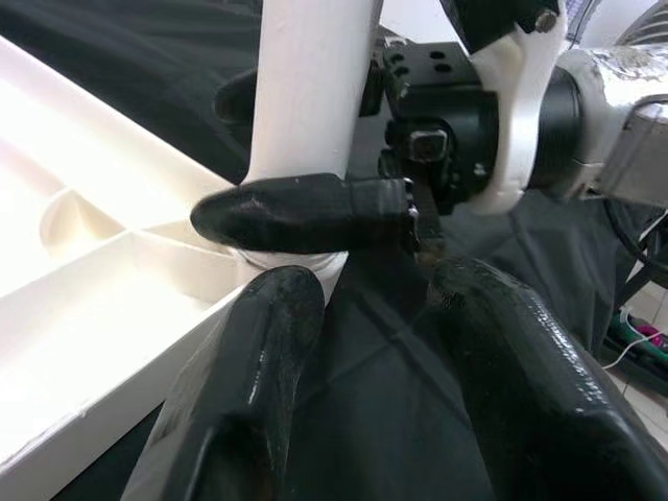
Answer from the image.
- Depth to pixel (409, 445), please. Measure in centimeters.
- about 15.8 cm
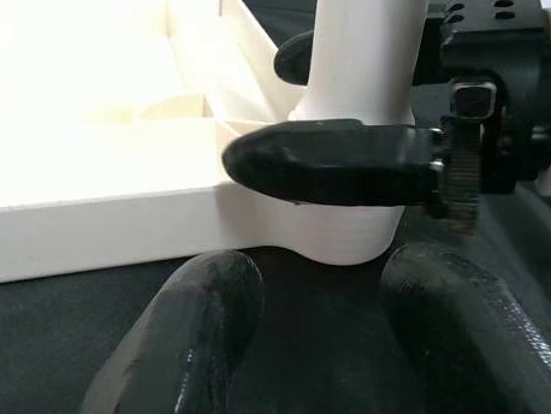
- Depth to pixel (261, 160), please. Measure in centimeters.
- about 14.2 cm
